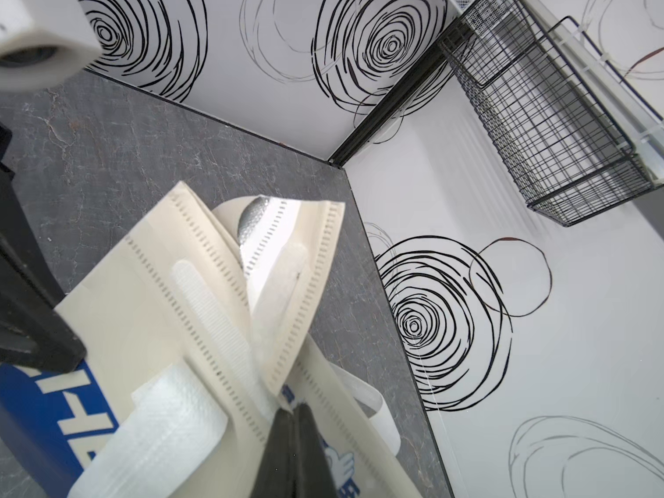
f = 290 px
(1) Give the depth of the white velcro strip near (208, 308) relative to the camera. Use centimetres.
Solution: That's 10.0 cm.
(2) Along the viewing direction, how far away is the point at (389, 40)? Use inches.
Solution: 23.2 in from the camera.
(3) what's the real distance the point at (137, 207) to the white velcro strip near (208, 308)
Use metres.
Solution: Approximately 0.334 m.
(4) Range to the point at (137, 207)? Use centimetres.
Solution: I'd estimate 35.2 cm.
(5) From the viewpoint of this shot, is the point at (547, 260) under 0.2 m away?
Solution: No.
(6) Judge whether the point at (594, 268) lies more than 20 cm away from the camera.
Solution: Yes.
